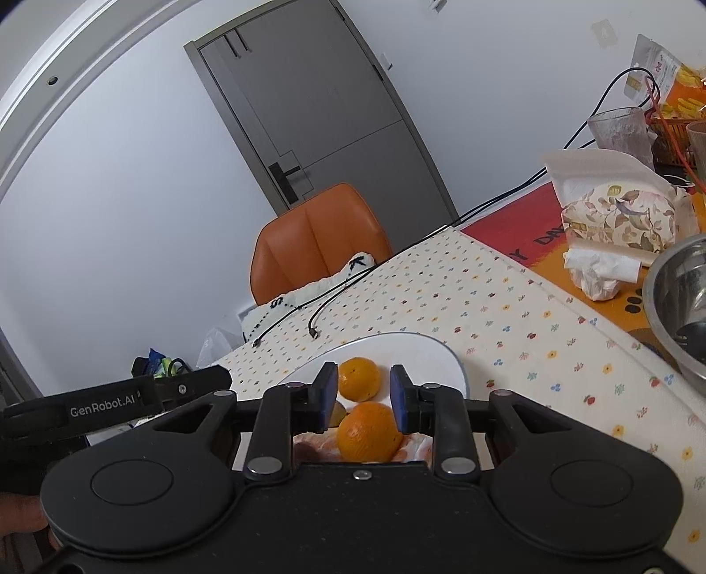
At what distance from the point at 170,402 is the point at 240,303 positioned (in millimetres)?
1752

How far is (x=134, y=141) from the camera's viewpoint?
1.391 meters

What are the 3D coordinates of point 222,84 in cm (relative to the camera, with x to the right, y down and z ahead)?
(-75.1, -110.8, 138.8)

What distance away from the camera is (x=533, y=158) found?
2.882 feet

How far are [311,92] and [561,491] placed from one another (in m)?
1.831

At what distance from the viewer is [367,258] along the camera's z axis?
33.10 inches

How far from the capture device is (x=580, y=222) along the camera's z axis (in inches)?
10.79

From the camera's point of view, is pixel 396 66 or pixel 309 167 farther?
pixel 309 167

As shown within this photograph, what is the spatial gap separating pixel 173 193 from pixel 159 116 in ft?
1.537

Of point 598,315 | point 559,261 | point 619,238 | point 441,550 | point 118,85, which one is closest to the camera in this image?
point 441,550

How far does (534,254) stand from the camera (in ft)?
1.160

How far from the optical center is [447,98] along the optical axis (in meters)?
1.132

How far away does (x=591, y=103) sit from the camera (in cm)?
52.3

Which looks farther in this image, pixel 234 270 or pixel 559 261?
pixel 234 270

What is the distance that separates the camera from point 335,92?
150.7 centimetres

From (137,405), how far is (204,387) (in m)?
0.040

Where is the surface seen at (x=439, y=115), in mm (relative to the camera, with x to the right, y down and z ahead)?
(336, -785, 1290)

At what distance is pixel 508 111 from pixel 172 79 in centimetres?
170.4

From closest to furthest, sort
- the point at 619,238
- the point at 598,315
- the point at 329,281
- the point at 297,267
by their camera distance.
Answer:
the point at 598,315 → the point at 619,238 → the point at 329,281 → the point at 297,267

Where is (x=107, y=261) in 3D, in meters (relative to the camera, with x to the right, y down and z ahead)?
(-1.556, -0.193, 1.560)

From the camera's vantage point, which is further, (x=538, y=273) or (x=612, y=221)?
(x=538, y=273)

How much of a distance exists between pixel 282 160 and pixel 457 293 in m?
1.491

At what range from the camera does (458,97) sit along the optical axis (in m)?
1.057
